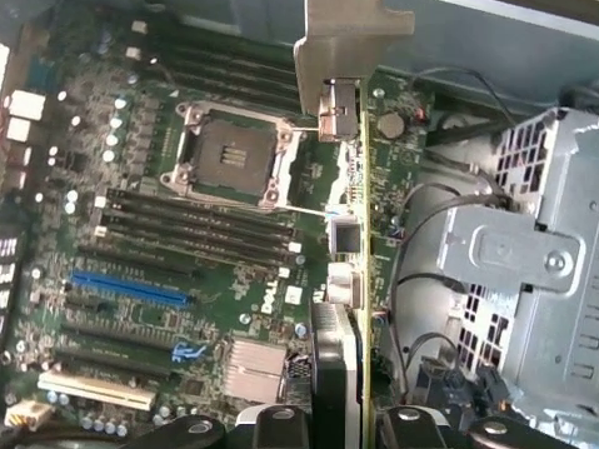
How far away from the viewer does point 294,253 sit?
0.376m

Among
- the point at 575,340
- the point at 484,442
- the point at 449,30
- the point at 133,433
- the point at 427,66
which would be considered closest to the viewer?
the point at 484,442

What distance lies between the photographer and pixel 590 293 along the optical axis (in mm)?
305

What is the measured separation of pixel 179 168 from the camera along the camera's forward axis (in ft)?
1.244

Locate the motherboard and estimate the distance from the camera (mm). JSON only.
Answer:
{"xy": [164, 213], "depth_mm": 380}

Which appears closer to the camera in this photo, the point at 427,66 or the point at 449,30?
the point at 449,30

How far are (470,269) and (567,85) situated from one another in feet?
0.457

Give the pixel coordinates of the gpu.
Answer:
[334,335]

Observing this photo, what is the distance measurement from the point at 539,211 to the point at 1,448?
0.382 meters

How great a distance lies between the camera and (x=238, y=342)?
376 mm

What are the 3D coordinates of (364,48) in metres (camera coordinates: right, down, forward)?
(0.017, -0.045, 0.127)

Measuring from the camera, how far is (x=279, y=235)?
1.244 feet

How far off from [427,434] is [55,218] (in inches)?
14.18

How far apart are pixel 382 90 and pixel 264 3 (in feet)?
0.380

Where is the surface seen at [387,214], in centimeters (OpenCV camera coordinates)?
(6.8, -0.8, 38.2)

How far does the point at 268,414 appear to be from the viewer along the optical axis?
106mm

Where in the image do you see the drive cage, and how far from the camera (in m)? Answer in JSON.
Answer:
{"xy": [564, 260], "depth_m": 0.305}

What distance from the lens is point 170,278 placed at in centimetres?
38.1

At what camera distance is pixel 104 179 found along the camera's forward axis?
38.3 centimetres

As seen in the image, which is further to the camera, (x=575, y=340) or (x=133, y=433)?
(x=133, y=433)
